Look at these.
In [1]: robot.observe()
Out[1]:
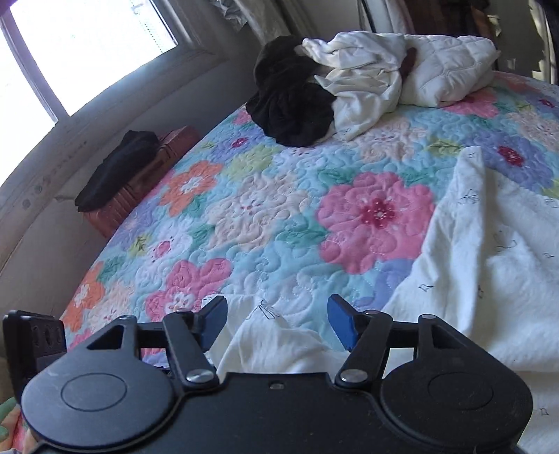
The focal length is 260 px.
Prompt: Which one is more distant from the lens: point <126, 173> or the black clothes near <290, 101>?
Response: point <126, 173>

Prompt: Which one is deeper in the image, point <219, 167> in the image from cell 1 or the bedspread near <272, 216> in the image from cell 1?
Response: point <219, 167> in the image from cell 1

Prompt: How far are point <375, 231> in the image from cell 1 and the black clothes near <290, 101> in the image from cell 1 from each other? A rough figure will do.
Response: 0.37 m

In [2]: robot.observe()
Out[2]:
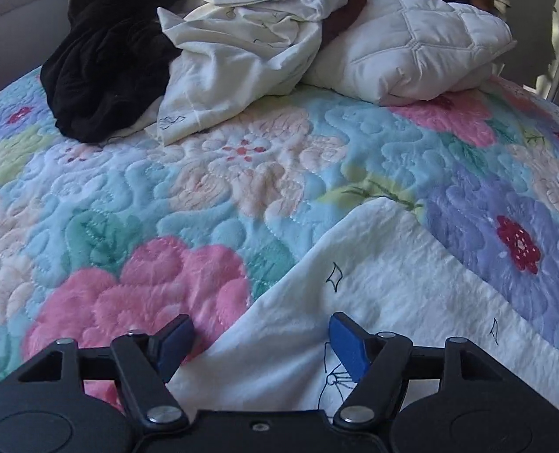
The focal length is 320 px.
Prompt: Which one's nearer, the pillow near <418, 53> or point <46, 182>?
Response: point <46, 182>

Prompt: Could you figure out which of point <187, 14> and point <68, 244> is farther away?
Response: point <187, 14>

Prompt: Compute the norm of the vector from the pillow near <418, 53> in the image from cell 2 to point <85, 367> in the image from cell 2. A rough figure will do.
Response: 0.37 m

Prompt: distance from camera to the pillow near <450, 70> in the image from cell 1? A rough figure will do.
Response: 0.35 m

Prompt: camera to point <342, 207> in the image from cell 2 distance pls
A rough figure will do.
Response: 0.20 m

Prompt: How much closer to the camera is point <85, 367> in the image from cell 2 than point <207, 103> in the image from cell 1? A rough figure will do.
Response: 0.98 m

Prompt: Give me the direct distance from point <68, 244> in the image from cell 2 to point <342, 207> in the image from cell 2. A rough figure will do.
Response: 0.18 m

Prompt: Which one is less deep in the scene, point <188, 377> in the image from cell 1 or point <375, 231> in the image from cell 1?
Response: point <188, 377> in the image from cell 1

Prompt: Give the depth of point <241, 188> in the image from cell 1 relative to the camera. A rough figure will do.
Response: 0.44 m

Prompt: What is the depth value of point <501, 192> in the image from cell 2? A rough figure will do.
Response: 0.23 m

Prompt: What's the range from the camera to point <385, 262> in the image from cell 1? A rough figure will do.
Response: 0.25 m

